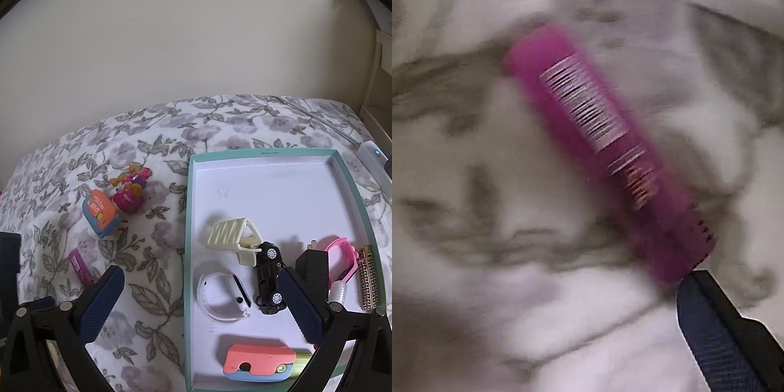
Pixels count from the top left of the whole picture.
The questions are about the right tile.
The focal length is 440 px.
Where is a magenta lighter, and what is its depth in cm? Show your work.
Location: (610, 162)
Opposite edges: (524, 35), (694, 267)
Size in the image = sqrt((694 - 524)**2 + (267 - 35)**2) = 288 px
True size ~ 7.8 cm
Depth = focal length * true size / size in the image = 440 * 7.8 / 288 = 11.9 cm
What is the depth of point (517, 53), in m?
0.119
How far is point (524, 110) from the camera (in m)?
0.122
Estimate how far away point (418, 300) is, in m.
0.116
